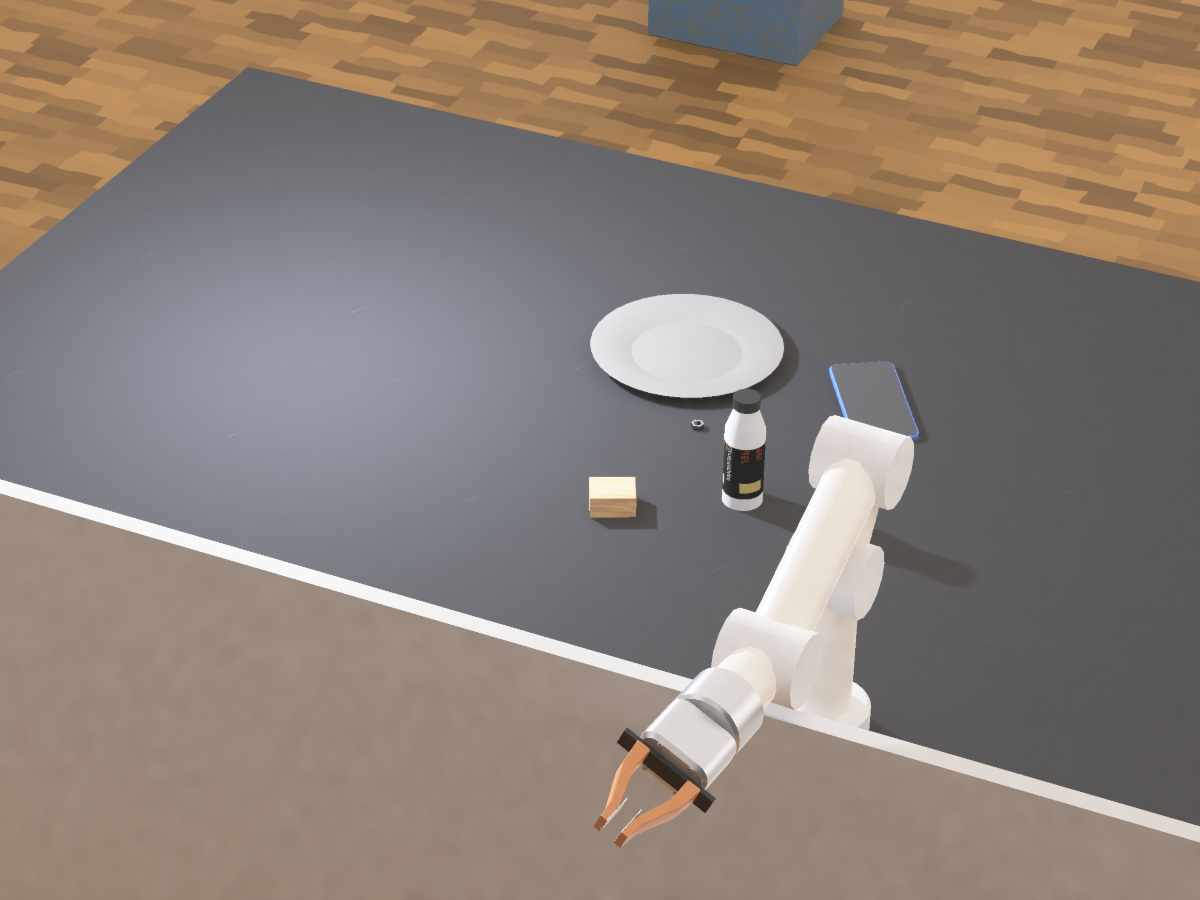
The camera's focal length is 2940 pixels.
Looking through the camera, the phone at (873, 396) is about 3.4 meters away.
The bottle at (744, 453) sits 3.2 meters from the camera.
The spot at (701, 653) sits 3.0 meters from the camera.
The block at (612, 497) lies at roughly 3.2 meters from the camera.
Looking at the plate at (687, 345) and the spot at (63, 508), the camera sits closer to the spot at (63, 508).
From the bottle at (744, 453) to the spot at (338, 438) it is 0.5 meters.
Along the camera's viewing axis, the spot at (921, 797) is 2.6 meters out.
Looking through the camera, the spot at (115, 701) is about 3.0 meters away.
